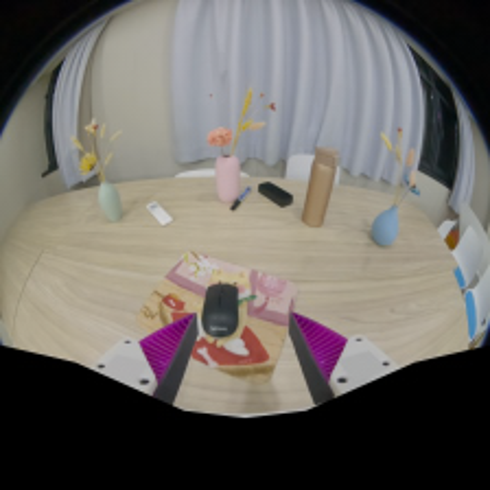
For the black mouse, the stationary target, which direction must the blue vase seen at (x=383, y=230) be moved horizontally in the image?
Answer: left
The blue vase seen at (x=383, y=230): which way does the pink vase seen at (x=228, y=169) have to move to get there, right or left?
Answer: right
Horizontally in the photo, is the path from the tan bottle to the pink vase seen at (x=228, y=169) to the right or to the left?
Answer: left
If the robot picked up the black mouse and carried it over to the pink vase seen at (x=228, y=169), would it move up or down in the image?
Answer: up
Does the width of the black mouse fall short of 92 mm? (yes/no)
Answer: Yes
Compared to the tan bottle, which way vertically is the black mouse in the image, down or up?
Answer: down
